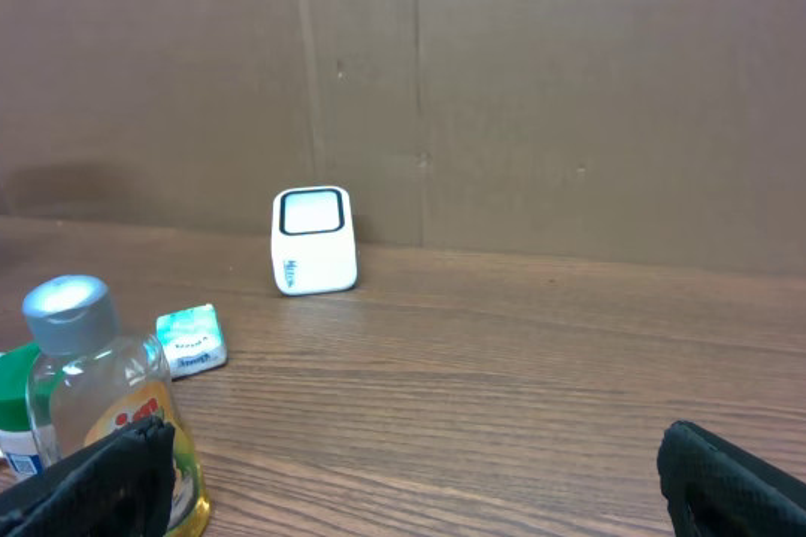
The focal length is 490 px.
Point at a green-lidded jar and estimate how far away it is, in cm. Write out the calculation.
Position in the image: (0, 382)
Edges: (6, 354), (9, 465)
Apparent span = sqrt((9 - 6)^2 + (465 - 354)^2) = 111 px
True span ≈ 6.5 cm
Distance from the camera = focal length * true span / apparent span = 490 * 6.5 / 111 = 28.7 cm
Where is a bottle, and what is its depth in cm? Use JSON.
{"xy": [99, 378], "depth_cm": 21.6}
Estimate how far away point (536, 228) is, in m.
0.611
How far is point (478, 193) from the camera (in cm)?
61.0
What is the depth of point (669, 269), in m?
0.580
